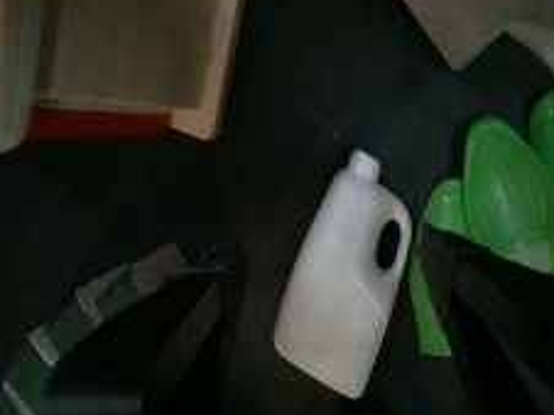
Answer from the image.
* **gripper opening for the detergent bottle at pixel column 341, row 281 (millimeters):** 40
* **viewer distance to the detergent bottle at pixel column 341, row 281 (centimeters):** 15
